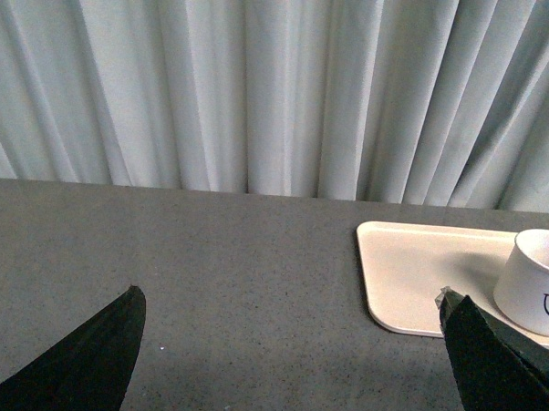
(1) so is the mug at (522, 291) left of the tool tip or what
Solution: no
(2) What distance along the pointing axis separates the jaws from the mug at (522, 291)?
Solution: approximately 0.220 m
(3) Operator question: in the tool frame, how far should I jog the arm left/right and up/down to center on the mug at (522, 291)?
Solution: right by 0.275 m, then down by 0.185 m
